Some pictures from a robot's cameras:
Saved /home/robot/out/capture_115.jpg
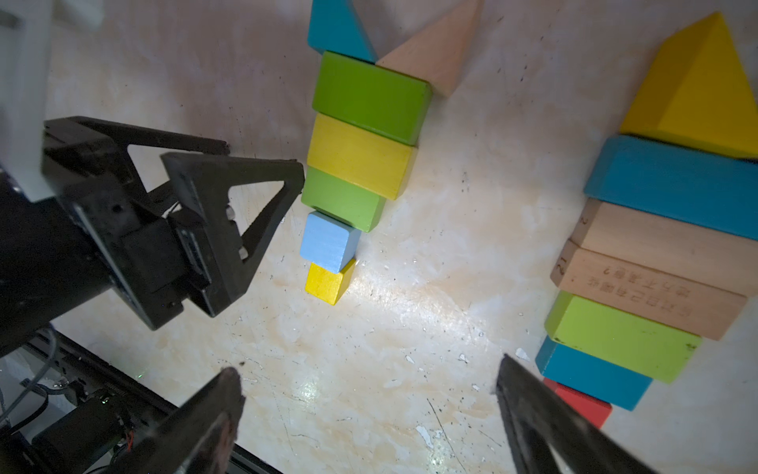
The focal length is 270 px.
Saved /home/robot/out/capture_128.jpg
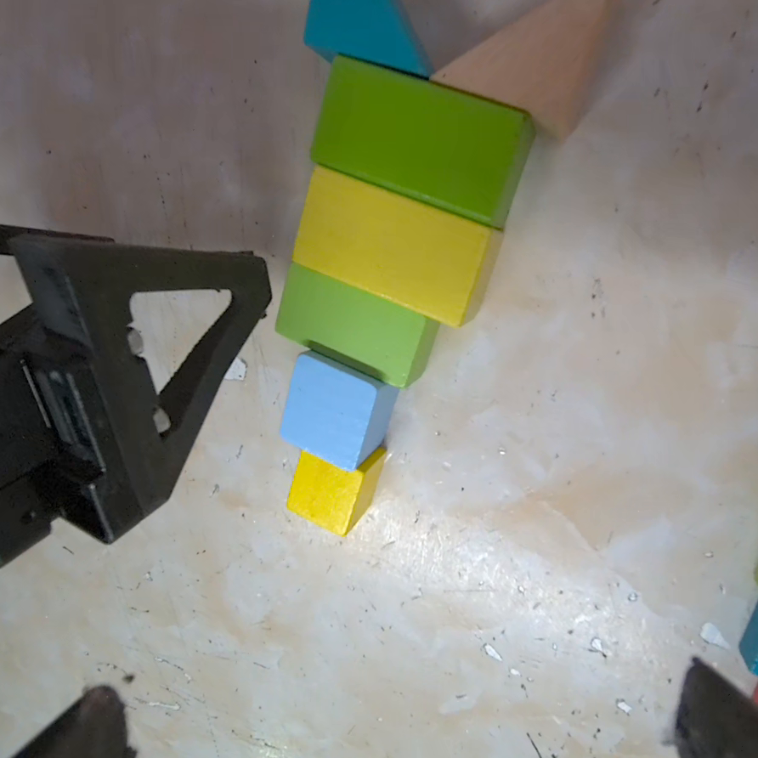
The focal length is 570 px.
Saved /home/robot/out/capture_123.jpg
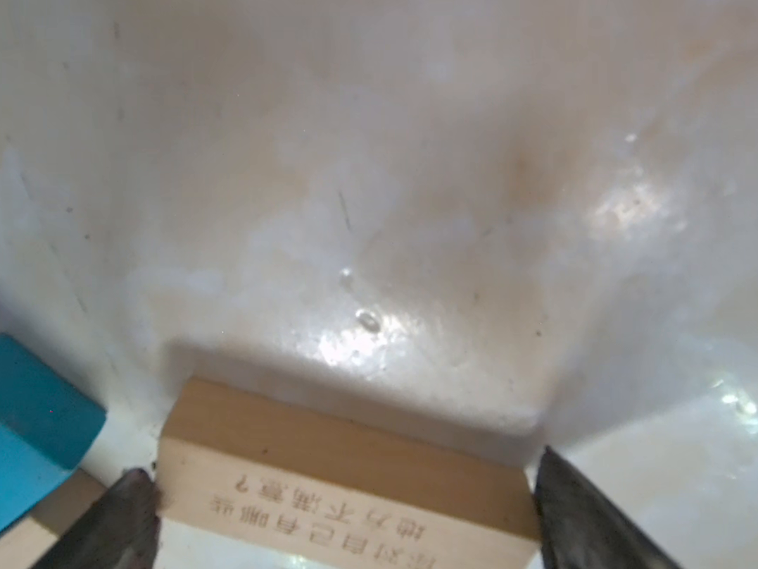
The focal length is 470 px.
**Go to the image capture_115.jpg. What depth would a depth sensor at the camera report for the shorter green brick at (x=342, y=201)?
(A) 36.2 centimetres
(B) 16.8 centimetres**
(B) 16.8 centimetres

